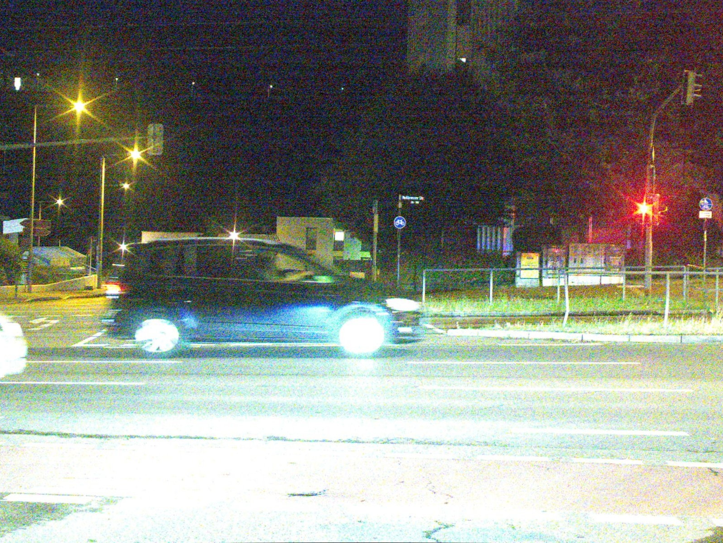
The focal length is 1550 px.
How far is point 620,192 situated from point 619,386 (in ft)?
114

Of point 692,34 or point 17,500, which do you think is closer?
point 17,500

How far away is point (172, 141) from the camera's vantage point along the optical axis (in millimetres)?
52679

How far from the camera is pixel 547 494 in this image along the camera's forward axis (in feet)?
33.0

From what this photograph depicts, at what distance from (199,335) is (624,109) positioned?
33.0m

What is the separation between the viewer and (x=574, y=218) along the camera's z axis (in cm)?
5102

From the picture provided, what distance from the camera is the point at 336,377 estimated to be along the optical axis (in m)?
18.4

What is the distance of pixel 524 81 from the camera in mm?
63335

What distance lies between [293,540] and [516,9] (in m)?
58.1

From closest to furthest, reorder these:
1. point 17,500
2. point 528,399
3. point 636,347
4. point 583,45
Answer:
point 17,500
point 528,399
point 636,347
point 583,45

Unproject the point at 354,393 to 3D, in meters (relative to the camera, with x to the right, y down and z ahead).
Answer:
(-0.07, 1.29, 16.51)

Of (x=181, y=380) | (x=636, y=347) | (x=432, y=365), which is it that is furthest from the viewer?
(x=636, y=347)

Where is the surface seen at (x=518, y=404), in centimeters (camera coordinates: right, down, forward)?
(160, 133, 1571)

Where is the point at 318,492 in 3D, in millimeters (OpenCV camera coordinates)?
(-274, 1403, 9932)

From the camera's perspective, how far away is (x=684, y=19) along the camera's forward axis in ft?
181

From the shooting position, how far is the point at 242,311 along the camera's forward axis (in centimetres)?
2096

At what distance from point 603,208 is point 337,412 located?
3788cm

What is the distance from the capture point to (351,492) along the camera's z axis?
10052 mm

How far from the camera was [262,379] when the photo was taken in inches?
707

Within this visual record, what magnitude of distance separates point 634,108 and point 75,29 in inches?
1070

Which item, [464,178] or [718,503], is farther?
[464,178]

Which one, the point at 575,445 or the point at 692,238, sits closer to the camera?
the point at 575,445

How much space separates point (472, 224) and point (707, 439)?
5834 centimetres
